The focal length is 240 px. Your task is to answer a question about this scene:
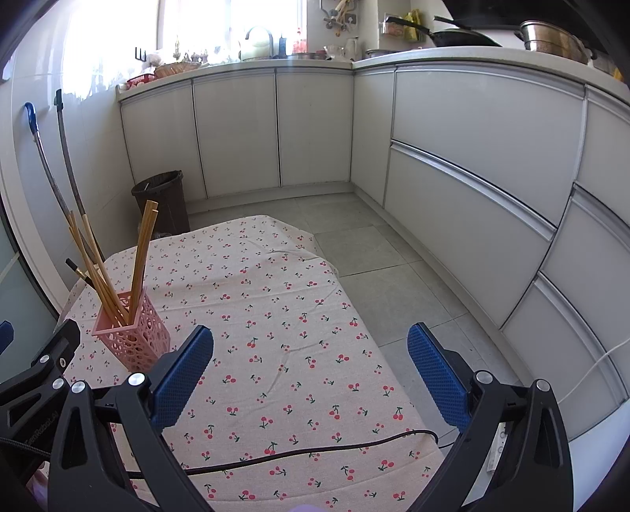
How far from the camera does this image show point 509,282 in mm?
459

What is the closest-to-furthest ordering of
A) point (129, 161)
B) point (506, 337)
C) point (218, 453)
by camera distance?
point (218, 453)
point (506, 337)
point (129, 161)

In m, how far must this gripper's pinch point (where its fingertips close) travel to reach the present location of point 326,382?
0.186

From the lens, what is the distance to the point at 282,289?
40.8 cm

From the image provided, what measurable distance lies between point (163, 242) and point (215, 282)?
237 mm

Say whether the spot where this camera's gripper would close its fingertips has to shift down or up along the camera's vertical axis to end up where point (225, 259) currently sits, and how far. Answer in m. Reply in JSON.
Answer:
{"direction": "up", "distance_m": 0.038}

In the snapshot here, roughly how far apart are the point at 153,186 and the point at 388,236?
1.137 m

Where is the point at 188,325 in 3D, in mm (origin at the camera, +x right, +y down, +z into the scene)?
(-194, 104, 341)

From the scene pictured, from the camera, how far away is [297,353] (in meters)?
0.310

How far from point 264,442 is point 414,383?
438 millimetres

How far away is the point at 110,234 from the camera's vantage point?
0.756m

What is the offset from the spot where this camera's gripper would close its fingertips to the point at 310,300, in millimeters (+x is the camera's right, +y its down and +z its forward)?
(-2, 28, 259)

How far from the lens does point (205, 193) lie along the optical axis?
1.166 m

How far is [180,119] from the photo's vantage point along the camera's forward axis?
35.23 inches

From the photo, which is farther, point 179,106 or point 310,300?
point 179,106

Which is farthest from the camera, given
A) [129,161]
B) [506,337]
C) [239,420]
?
[129,161]

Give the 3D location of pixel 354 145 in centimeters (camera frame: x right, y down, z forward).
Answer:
(23.6, -61.8, 118.6)

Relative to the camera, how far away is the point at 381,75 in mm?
768

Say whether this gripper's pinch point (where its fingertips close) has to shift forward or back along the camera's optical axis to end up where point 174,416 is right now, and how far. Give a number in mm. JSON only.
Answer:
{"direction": "back", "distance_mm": 66}

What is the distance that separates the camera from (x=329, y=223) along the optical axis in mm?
1122

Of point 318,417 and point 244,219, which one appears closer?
point 318,417

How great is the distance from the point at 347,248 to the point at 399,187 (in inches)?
12.90

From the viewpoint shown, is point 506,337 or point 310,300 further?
point 506,337

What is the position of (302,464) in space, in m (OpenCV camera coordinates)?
(-0.009, 0.216, 0.190)

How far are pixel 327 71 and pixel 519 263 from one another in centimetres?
115.2

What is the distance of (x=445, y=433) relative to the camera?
385 mm

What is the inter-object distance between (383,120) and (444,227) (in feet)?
1.735
